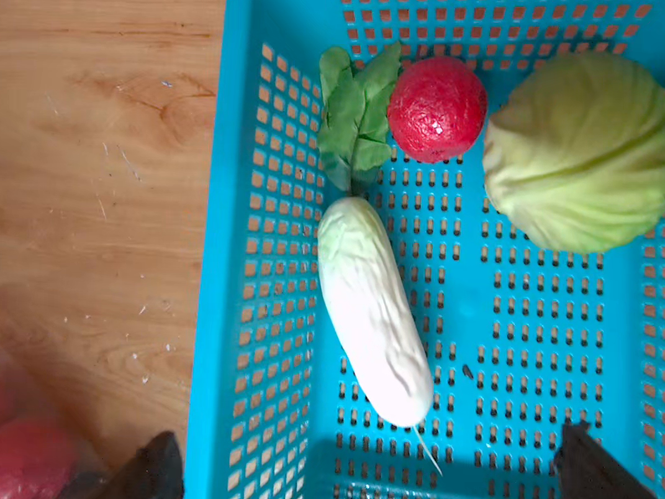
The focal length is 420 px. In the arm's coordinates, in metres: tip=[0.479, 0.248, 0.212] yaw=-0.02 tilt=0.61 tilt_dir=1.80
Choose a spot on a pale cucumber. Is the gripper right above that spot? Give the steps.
Pale cucumber: pixel (372, 310)
Where the gripper would land: (409, 339)
Gap right in the picture ≈ -0.020 m
Gap up in the picture ≈ 0.016 m
Picture right, in the arm's axes = (cos(yaw), sin(yaw)) = (cos(-0.02), sin(-0.02)) = (1.000, -0.020)
Picture up, in the arm's axes = (-sin(yaw), cos(yaw)) = (0.020, 1.000)
Move = gap right × picture right + gap up × picture up = -0.020 × (1.000, -0.020) + 0.016 × (0.020, 1.000) = (-0.020, 0.016) m
Goal = tip + move = (0.479, 0.248) + (-0.020, 0.016) = (0.459, 0.264) m
Length of the move = √((-0.020)² + 0.016²) = 0.026 m
Lined up (within 0.02 m)? 0.026 ≥ 0.02, so no
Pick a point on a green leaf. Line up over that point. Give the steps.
Green leaf: pixel (355, 116)
Where the gripper would land: (409, 339)
Gap right in the picture ≈ -0.033 m
Gap up in the picture ≈ 0.127 m
Picture right, in the arm's axes = (cos(yaw), sin(yaw)) = (cos(-0.02), sin(-0.02)) = (1.000, -0.020)
Picture up, in the arm's axes = (-sin(yaw), cos(yaw)) = (0.020, 1.000)
Move = gap right × picture right + gap up × picture up = -0.033 × (1.000, -0.020) + 0.127 × (0.020, 1.000) = (-0.030, 0.128) m
Goal = tip + move = (0.479, 0.248) + (-0.030, 0.128) = (0.449, 0.376) m
Length of the move = √((-0.030)² + 0.128²) = 0.131 m
Lined up to begin with (within 0.02 m)? 0.131 ≥ 0.02, so no
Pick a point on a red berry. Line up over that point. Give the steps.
Red berry: pixel (436, 110)
Where the gripper would land: (409, 339)
Gap right in the picture ≈ 0.018 m
Gap up in the picture ≈ 0.121 m
Picture right, in the arm's axes = (cos(yaw), sin(yaw)) = (cos(-0.02), sin(-0.02)) = (1.000, -0.020)
Picture up, in the arm's axes = (-sin(yaw), cos(yaw)) = (0.020, 1.000)
Move = gap right × picture right + gap up × picture up = 0.018 × (1.000, -0.020) + 0.121 × (0.020, 1.000) = (0.020, 0.121) m
Goal = tip + move = (0.479, 0.248) + (0.020, 0.121) = (0.499, 0.369) m
Length of the move = √(0.020² + 0.121²) = 0.123 m
Lined up to begin with (within 0.02 m)? 0.123 ≥ 0.02, so no
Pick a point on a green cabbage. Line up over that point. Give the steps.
Green cabbage: pixel (585, 151)
Where the gripper would land: (409, 339)
Gap right in the picture ≈ 0.086 m
Gap up in the picture ≈ 0.089 m
Picture right, in the arm's axes = (cos(yaw), sin(yaw)) = (cos(-0.02), sin(-0.02)) = (1.000, -0.020)
Picture up, in the arm's axes = (-sin(yaw), cos(yaw)) = (0.020, 1.000)
Move = gap right × picture right + gap up × picture up = 0.086 × (1.000, -0.020) + 0.089 × (0.020, 1.000) = (0.088, 0.087) m
Goal = tip + move = (0.479, 0.248) + (0.088, 0.087) = (0.567, 0.335) m
Length of the move = √(0.088² + 0.087²) = 0.124 m
Lined up to begin with (within 0.02 m)? 0.124 ≥ 0.02, so no
